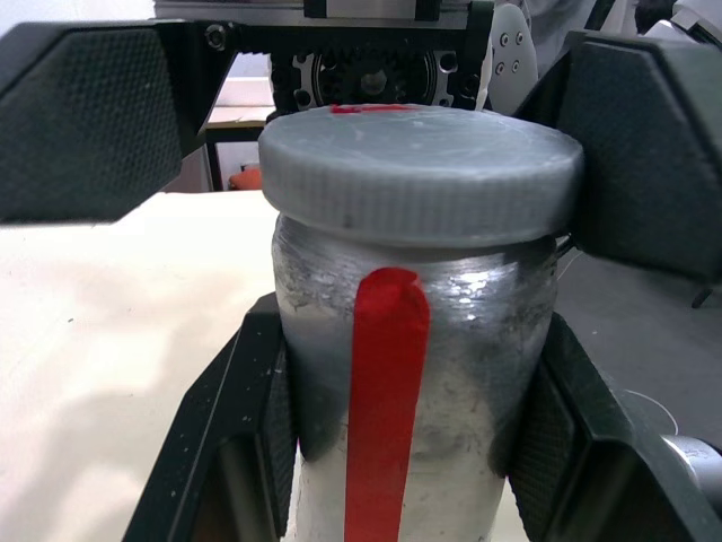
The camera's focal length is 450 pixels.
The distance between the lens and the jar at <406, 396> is 6.2 centimetres.
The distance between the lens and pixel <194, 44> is 8.4 centimetres.
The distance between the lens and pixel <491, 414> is 6.6 centimetres.
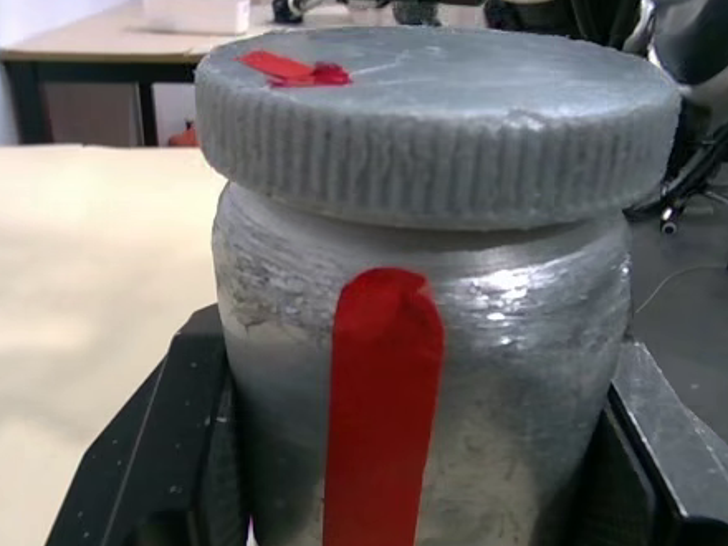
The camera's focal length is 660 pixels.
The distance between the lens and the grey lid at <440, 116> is 5.4 centimetres.
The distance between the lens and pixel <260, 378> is 6.6 centimetres.
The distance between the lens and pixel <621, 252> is 6.6 centimetres.
